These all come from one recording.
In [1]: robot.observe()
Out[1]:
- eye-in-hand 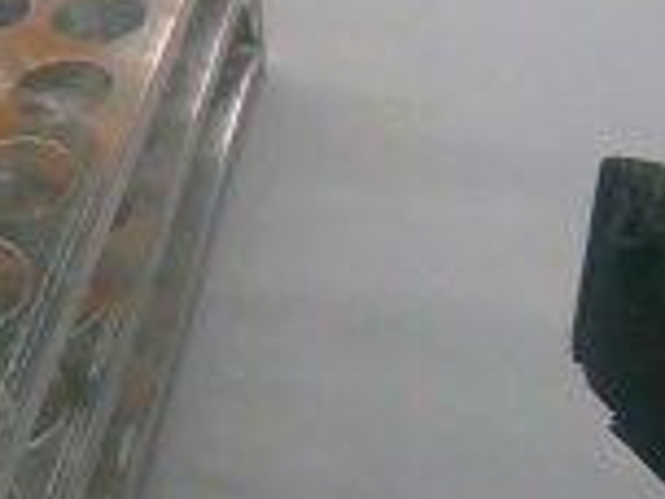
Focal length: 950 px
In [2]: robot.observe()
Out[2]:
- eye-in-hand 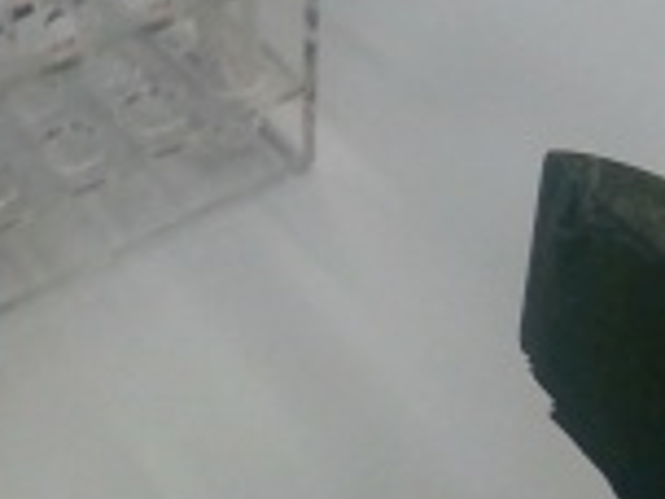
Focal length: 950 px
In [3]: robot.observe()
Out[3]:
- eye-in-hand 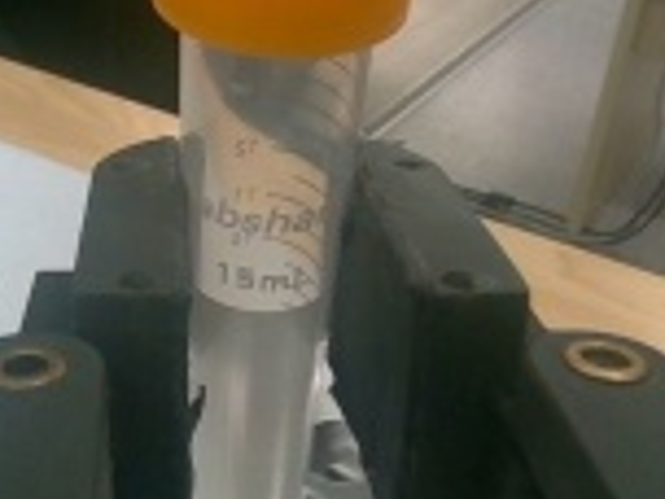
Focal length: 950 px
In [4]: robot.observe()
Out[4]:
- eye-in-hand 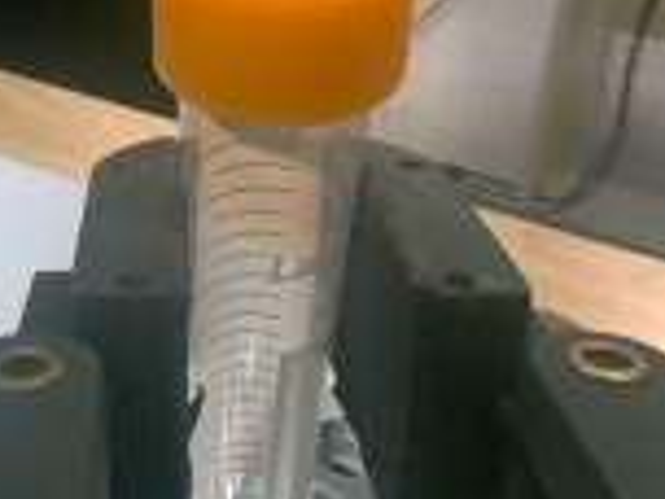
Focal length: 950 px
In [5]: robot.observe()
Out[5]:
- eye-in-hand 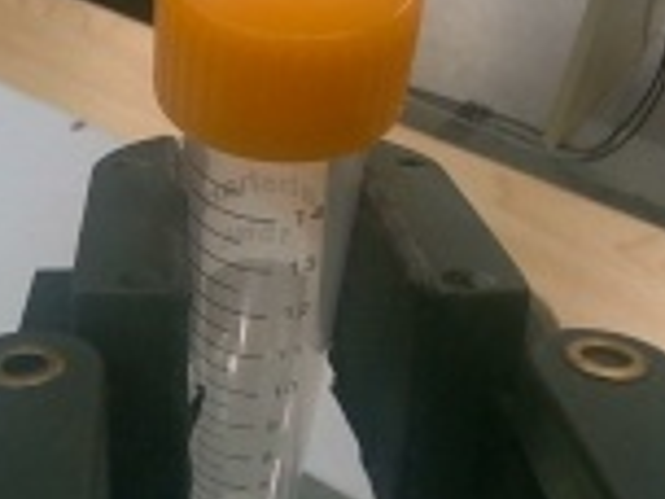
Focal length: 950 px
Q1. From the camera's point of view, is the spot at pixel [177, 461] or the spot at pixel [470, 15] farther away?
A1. The spot at pixel [470, 15].

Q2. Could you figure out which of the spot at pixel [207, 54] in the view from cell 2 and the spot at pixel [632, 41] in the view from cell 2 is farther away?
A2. The spot at pixel [632, 41] in the view from cell 2.

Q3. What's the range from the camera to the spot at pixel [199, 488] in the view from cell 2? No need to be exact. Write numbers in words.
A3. Twenty-one centimetres.

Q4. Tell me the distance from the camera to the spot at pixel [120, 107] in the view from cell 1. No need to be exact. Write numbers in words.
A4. Sixteen centimetres.

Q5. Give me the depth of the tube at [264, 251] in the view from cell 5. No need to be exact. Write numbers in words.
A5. Eight centimetres.

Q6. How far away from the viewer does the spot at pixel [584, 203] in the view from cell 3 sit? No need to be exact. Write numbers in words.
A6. One hundred sixty-six centimetres.

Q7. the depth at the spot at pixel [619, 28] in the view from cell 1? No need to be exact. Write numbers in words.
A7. Thirty-one centimetres.

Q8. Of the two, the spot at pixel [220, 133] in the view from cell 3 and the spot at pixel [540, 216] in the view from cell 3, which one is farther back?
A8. The spot at pixel [540, 216] in the view from cell 3.

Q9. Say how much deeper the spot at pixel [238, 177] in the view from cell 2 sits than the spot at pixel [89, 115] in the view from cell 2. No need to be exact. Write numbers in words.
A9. Five centimetres.

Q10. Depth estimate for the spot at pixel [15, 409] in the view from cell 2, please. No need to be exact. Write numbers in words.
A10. Twenty-two centimetres.

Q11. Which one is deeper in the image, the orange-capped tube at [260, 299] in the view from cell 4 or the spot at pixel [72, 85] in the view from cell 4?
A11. The spot at pixel [72, 85] in the view from cell 4.

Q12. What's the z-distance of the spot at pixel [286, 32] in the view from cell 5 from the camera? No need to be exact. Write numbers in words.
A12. Six centimetres.

